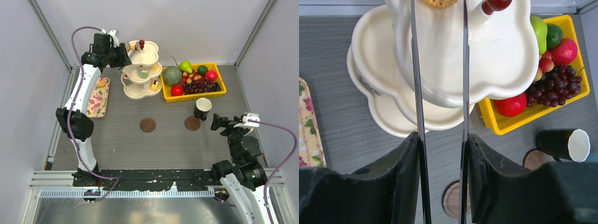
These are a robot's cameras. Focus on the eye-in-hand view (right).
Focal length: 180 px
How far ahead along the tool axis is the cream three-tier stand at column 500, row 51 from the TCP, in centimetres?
11.2 centimetres
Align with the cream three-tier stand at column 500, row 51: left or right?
Right
